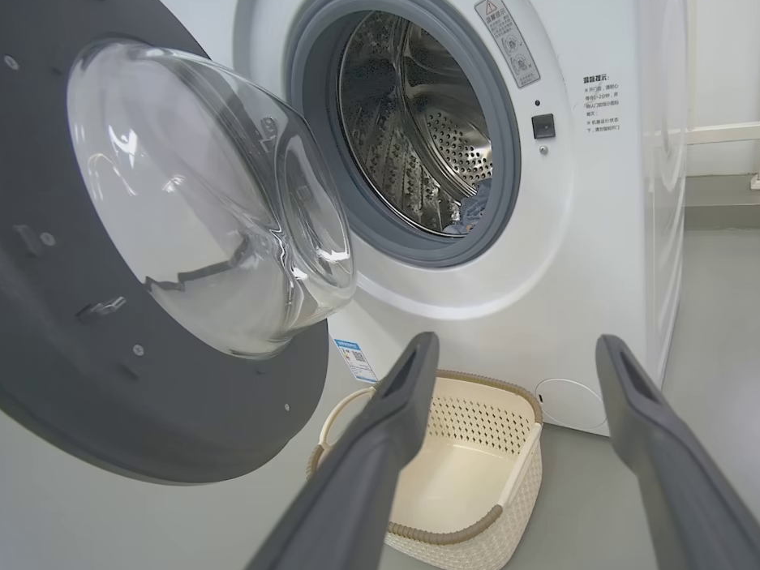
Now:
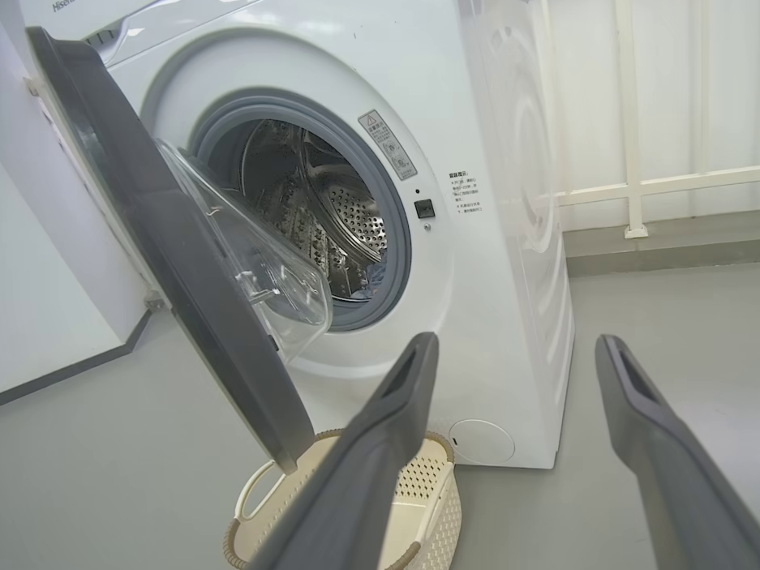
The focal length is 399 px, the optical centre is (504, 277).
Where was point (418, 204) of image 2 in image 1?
[535, 120]
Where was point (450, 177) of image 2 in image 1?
[584, 82]
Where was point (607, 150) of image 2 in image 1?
[744, 80]
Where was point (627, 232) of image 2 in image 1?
[754, 182]
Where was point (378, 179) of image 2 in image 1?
[491, 87]
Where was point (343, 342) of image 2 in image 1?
[427, 280]
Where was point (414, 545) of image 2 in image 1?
[496, 508]
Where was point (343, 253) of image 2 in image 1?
[436, 184]
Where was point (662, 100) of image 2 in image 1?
out of view
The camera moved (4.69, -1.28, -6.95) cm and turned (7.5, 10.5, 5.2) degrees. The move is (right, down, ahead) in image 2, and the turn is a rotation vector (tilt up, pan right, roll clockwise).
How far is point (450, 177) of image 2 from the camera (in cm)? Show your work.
Match in image 1: (584, 82)
Lens distortion: small
Corrected for the turn = (584, 82) rotated by (-7.5, -10.5, -5.2) degrees = (493, 143)
Shift in x = 493 - 450 = 43 px
Pixels from centre = 493 - 504 = -11 px
Depth = (focal length * move right - pixels from centre * move ahead) / shift = (399 * 4.69 - (-11) * (-6.95)) / 43 = (1871.31 - 76.45) / 43 = 1794.86 / 43 = 41.7 cm
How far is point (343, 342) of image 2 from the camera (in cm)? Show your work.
Match in image 1: (427, 280)
Lens distortion: small
Corrected for the turn = (427, 280) rotated by (-7.5, -10.5, -5.2) degrees = (349, 345)
Shift in x = 349 - 343 = 6 px, too small to triangulate
Depth by eye ≈ 59.0 cm
